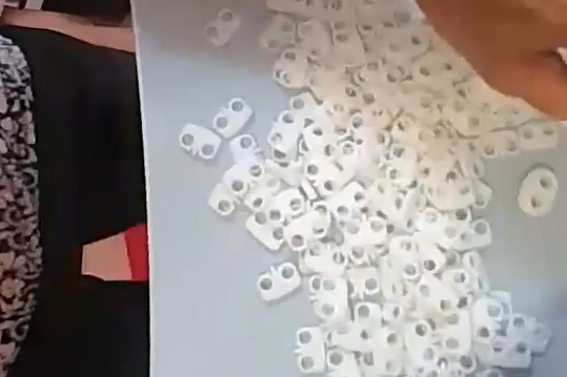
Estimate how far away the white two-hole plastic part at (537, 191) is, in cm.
27.8
